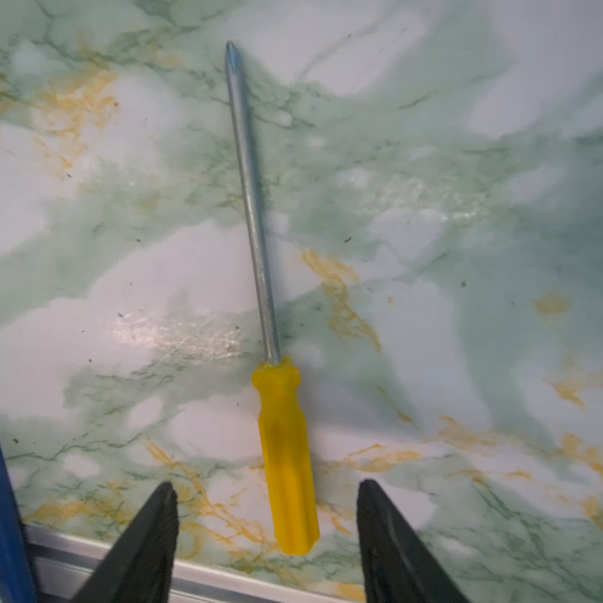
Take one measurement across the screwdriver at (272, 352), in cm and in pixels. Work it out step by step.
Actual span ≈ 15.8 cm
Edge pixels: (235, 45), (298, 555)
Span in the image = √((298 − 235)² + (555 − 45)²) = 514 px
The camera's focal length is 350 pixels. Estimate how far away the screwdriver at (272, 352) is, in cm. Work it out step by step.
Depth = focal length × actual span ÷ span in the image = 350 × 15.8 ÷ 514 = 10.8 cm
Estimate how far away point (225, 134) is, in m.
0.110
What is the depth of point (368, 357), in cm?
12.0
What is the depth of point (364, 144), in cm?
10.5
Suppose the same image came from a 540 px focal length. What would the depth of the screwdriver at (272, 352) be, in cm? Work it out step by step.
Depth = focal length × actual span ÷ span in the image = 540 × 15.8 ÷ 514 = 16.6 cm
